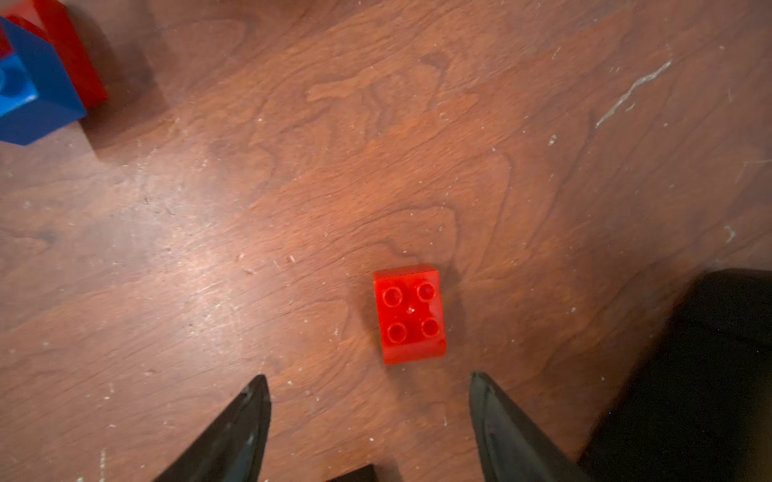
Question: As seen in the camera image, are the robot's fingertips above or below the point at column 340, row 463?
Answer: Above.

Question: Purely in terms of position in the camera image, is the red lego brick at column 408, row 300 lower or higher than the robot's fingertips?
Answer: Higher.

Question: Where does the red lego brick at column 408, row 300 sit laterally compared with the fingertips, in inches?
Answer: Right by 0.7 inches.

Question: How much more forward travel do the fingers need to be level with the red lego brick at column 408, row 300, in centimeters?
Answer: 4.3 centimeters.

